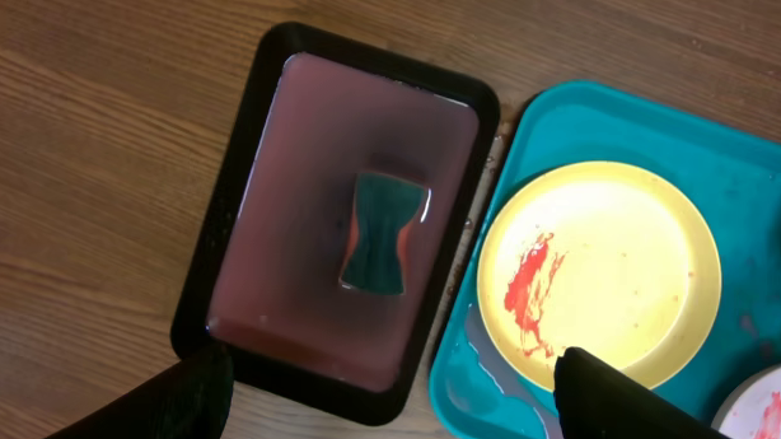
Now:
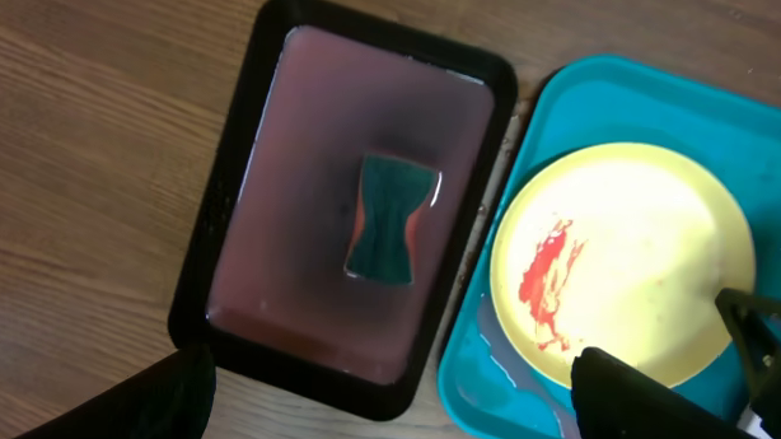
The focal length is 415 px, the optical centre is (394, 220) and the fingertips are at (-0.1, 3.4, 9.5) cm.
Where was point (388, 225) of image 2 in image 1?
[380, 239]
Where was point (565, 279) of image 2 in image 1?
[548, 289]
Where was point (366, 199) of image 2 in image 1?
[360, 214]
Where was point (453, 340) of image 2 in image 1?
[443, 348]
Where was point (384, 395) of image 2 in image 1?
[378, 401]
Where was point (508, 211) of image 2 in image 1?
[493, 225]
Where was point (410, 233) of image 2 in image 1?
[401, 246]
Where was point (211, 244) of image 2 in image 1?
[213, 259]
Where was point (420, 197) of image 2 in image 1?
[410, 213]
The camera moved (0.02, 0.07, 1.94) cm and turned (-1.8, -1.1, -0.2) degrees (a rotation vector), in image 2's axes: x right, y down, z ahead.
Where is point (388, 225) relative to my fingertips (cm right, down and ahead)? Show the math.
In image 1: (380, 239)
Lens distortion: small
Without the rotation = (380, 239) rotated by (1.8, 1.1, 0.2) degrees = (388, 226)
Disparity in y = 226 - 225 = 1 px, too small to triangulate
Estimated depth ≈ 29.9 cm
Right of the camera = (x - centre x) × depth / focal length = (388 - 394) × 29.9 / 415 = -0.4 cm
Down from the camera = (y - centre y) × depth / focal length = (225 - 220) × 29.9 / 415 = 0.4 cm
Offset = (right, down, depth) - fingertips = (-0.4, 0.4, 29.9) - (-0.1, 3.4, 9.5) = (-0.3, -3.0, 20.4) cm
Would the fingertips close on that exact spot? no
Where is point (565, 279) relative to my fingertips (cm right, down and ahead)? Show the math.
In image 1: (548, 289)
Lens distortion: small
Without the rotation = (548, 289) rotated by (1.8, 1.1, 0.2) degrees = (556, 277)
Disparity in x = 556 - 565 = -9 px, too small to triangulate
Estimated depth ≈ 32.0 cm
Right of the camera = (x - centre x) × depth / focal length = (565 - 394) × 32.0 / 415 = 13.2 cm
Down from the camera = (y - centre y) × depth / focal length = (279 - 220) × 32.0 / 415 = 4.5 cm
Offset = (right, down, depth) - fingertips = (13.2, 4.5, 32.0) - (-0.1, 3.4, 9.5) = (13.3, 1.1, 22.5) cm
Would the fingertips close on that exact spot? no
